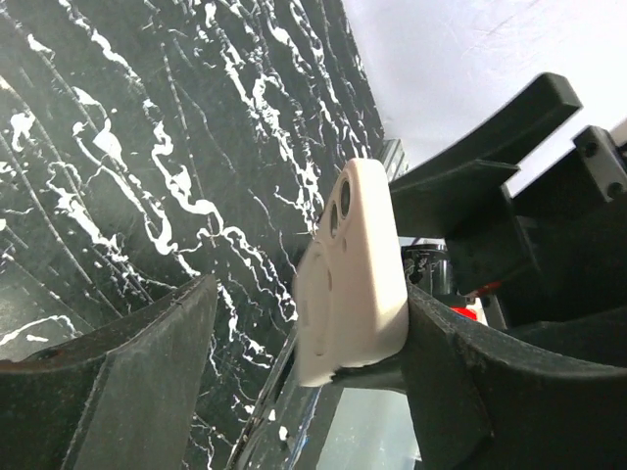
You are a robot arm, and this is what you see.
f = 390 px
Prompt: From where this photo was taken, how far away is the white case at (358, 274)?
Response: 13.3 cm

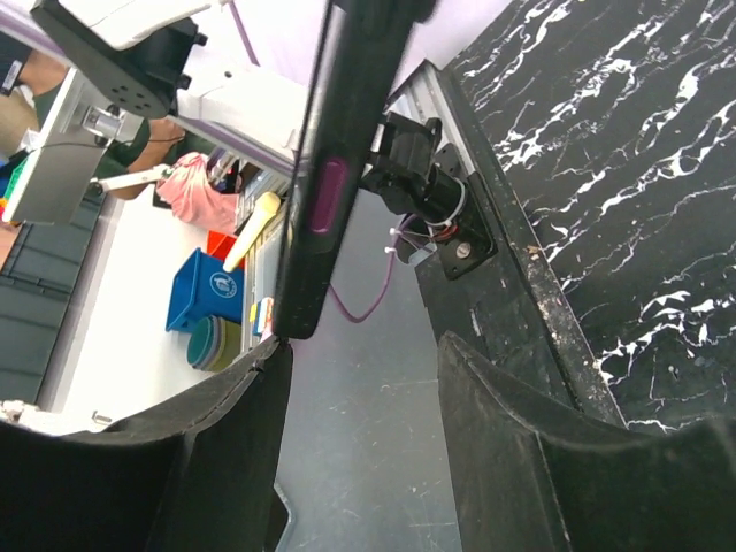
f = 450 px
Prompt: From where this photo was taken, how far away is point (519, 426)?
Response: 7.4 cm

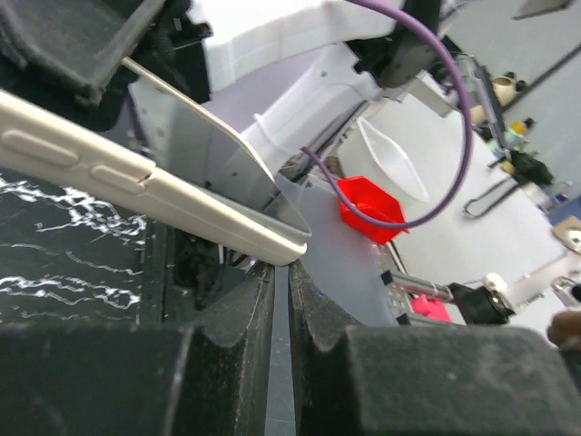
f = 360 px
Prompt: From where this photo was taken, how far away is point (475, 28)?
Response: 284.2 cm

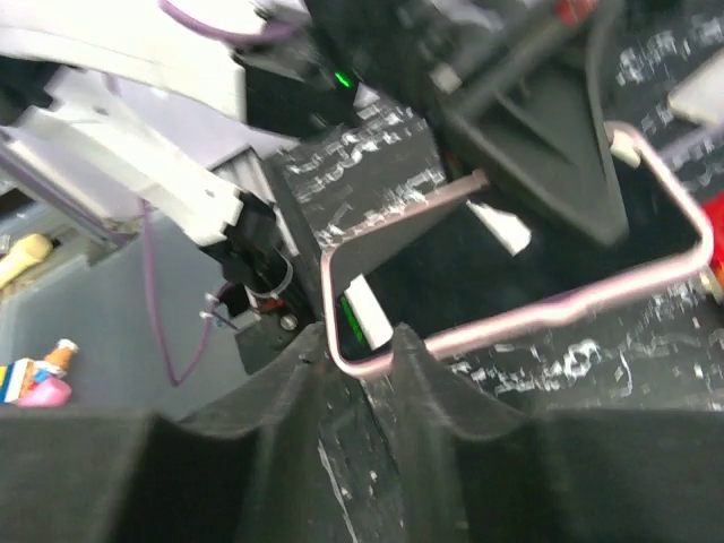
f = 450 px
Prompt: From where this photo was taken, how far away is the phone at (509, 283)?
Response: 17.8 cm

